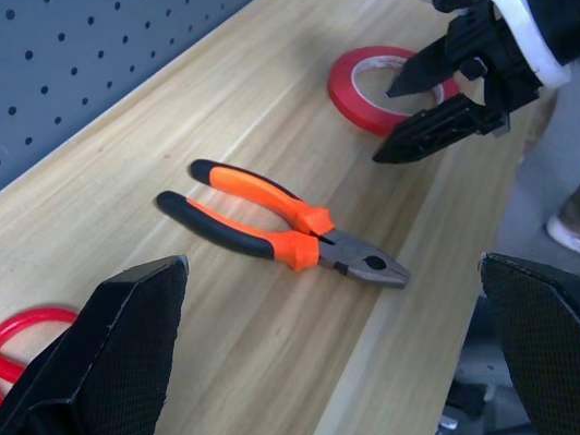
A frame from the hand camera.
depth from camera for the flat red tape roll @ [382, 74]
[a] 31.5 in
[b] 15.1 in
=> b
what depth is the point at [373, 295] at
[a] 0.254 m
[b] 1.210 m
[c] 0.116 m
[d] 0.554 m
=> a
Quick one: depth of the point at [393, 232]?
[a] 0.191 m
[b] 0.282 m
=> b
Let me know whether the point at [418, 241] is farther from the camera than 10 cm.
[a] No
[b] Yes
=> b
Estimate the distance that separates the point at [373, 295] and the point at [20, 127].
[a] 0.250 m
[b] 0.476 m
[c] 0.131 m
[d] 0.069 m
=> a
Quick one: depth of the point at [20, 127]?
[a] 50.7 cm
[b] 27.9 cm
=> b
